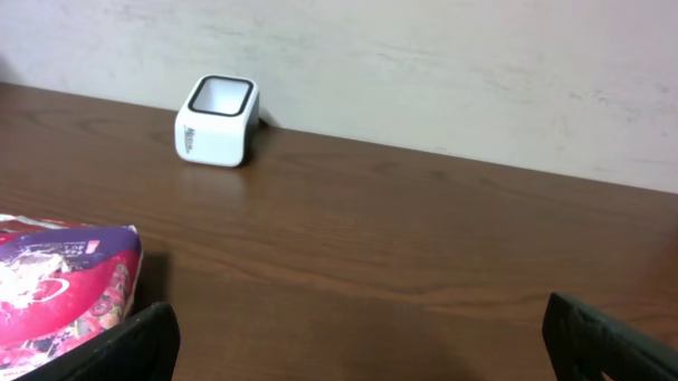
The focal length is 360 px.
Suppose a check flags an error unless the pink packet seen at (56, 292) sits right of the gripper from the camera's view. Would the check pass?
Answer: no
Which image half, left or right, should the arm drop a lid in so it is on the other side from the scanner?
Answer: right
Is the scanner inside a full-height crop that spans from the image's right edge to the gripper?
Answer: no
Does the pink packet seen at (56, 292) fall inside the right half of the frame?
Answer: no
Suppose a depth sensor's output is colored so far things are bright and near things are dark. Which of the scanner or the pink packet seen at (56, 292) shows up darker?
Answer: the pink packet
